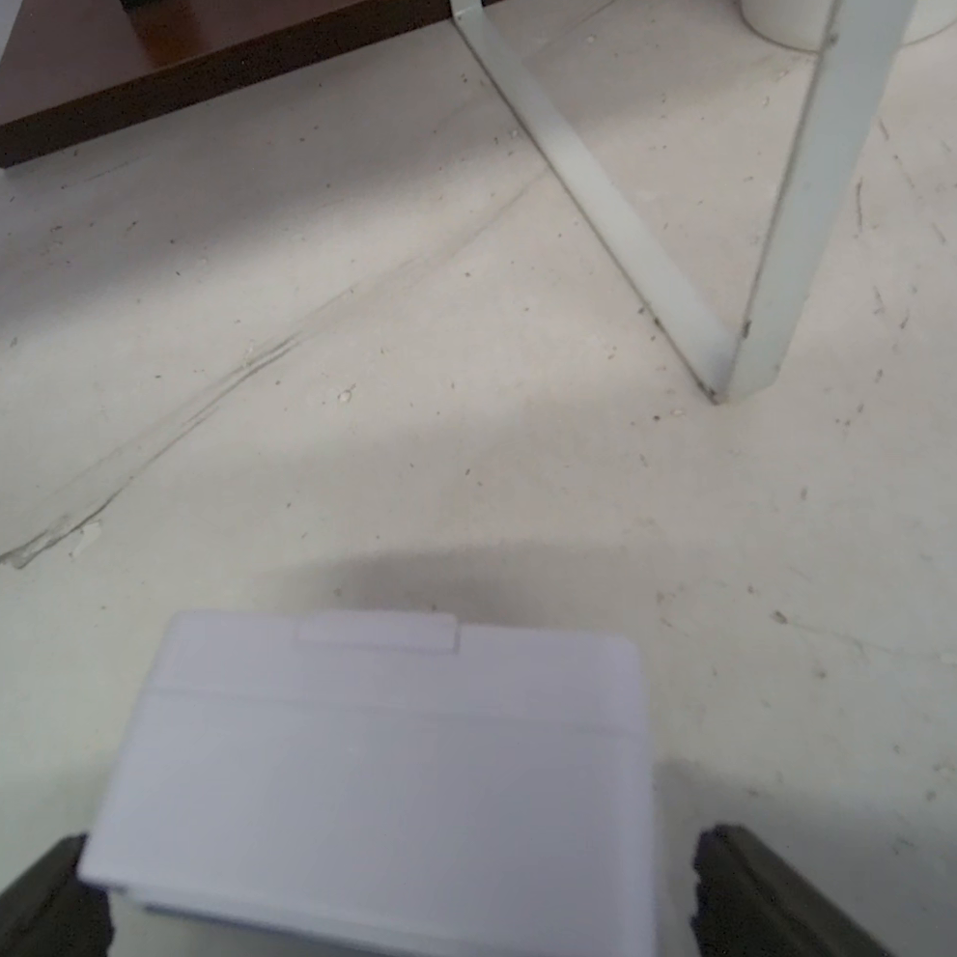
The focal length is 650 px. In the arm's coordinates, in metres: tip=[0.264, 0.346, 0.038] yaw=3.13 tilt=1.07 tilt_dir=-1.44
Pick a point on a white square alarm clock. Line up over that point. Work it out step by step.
White square alarm clock: pixel (382, 792)
Spot straight below the gripper: (400, 865)
Offset right in the picture: about 0.007 m (measured parallel to the ground, though from here the point appears left of the landing spot)
Offset up in the picture: about 0.002 m
Picture right, in the arm's axes = (cos(yaw), sin(yaw)) = (cos(3.13), sin(3.13)) = (-1.000, 0.012)
Picture up, in the arm's axes = (-sin(yaw), cos(yaw)) = (-0.012, -1.000)
Move = offset right * picture right + offset up * picture up = 0.007 * (-1.000, 0.012) + 0.002 * (-0.012, -1.000) = (-0.007, -0.002) m
New position = tip + move = (0.264, 0.346) + (-0.007, -0.002) = (0.257, 0.344) m
Length of the move = sqrt((-0.007)^2 + (-0.002)^2) = 0.007 m
Already lined up (within 0.02 m)? 0.007 < 0.02, so yes
